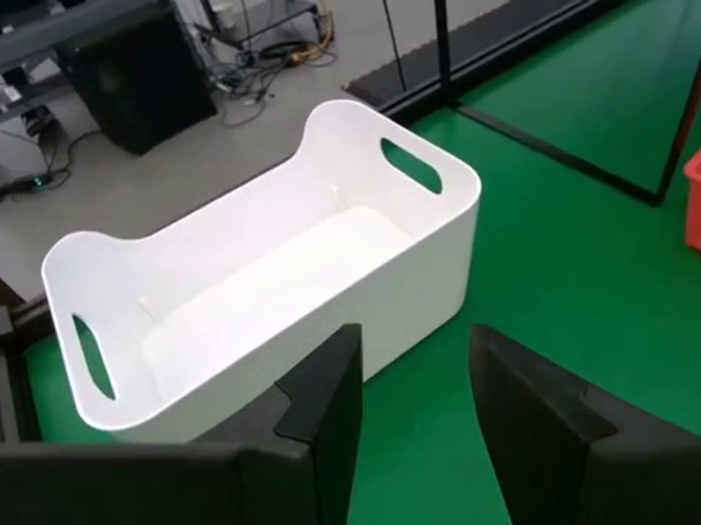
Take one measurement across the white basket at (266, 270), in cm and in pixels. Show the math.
Real size ~ 19.2 cm
Edge pixels: (69, 384), (476, 173)
Size in pixels = sqrt((476 - 69)**2 + (384 - 173)**2) = 458 px
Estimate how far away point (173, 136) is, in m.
2.39
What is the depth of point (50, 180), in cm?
233.3
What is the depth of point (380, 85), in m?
2.30
